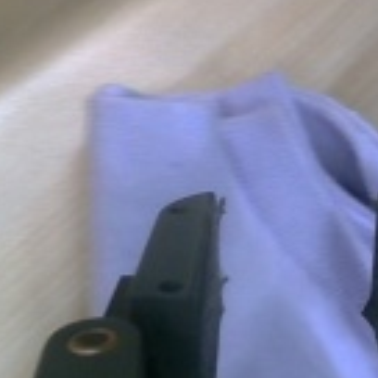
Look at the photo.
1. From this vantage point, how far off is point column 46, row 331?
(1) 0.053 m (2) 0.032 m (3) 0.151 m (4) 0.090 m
(3)
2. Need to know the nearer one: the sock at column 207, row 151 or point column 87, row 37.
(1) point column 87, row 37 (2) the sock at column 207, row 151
(2)
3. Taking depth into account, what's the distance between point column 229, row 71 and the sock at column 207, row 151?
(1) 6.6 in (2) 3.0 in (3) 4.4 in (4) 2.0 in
(4)
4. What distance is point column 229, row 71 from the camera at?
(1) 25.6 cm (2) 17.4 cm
(2)
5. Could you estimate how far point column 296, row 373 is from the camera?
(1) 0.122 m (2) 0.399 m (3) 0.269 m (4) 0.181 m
(1)
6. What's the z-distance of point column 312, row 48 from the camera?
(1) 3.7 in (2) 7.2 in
(2)
